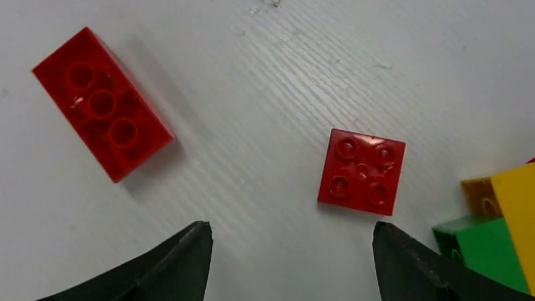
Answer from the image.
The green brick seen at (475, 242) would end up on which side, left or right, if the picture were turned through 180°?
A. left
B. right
A
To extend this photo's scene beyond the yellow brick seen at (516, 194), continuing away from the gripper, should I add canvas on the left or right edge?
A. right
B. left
A
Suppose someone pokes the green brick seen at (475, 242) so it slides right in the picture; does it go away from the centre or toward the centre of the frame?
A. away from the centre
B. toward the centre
A
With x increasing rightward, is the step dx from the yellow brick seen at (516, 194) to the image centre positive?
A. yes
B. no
B
